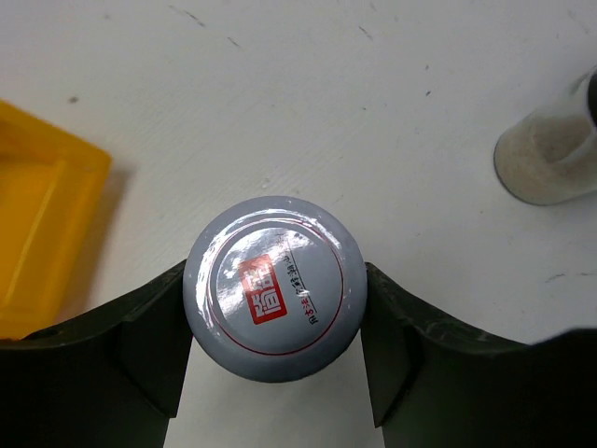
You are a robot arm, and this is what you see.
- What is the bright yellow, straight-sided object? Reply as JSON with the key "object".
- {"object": "bin"}
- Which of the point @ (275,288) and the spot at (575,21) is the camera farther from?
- the spot at (575,21)
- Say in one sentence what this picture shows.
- A black gripper is positioned around a round container with a grey lid, above a scuffed white surface.
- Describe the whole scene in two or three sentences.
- A black two-fingered gripper reaches in from the bottom of the picture, with a round grey-lidded container between its fingers. Below is a white, scuffed surface. Part of a yellow bin shows at the left, and a clear container with a dark top and pale contents is at the right.
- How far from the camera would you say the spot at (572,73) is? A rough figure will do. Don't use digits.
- twenty-eight centimetres
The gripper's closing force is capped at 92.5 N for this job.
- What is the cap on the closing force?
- 92.5 N
